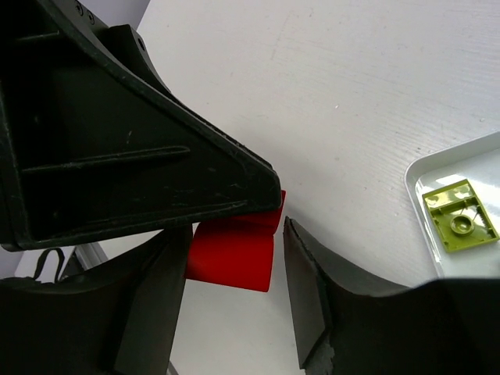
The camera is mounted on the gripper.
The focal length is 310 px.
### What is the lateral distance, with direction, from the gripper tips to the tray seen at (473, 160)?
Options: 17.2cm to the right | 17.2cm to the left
17.2cm to the right

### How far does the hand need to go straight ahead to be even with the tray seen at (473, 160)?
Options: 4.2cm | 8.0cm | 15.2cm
8.0cm

